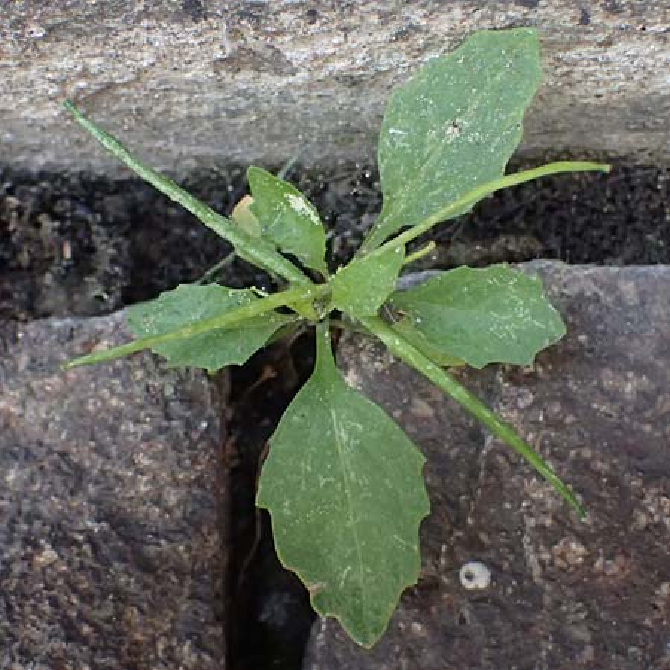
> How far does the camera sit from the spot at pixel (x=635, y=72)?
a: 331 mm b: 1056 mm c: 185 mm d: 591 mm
a
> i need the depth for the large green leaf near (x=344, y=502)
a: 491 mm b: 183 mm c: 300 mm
c
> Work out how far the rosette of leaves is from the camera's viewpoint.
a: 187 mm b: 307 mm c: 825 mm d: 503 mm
b
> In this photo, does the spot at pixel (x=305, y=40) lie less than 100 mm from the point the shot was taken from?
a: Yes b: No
b
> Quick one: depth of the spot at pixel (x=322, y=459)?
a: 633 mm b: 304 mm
b
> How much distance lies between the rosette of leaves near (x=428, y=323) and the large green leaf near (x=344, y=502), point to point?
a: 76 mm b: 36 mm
b
